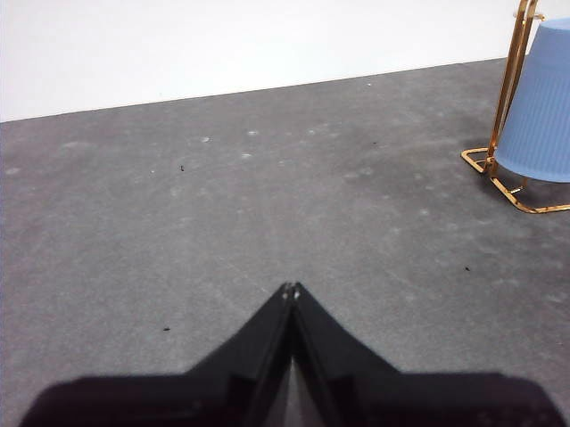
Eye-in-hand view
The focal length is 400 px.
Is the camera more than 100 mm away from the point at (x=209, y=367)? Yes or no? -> no
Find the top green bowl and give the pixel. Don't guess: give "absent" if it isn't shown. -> absent
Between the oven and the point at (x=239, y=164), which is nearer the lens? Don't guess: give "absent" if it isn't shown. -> absent
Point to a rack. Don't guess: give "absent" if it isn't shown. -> (x=508, y=90)
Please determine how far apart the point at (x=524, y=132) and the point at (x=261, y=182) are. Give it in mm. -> approx. 244 mm
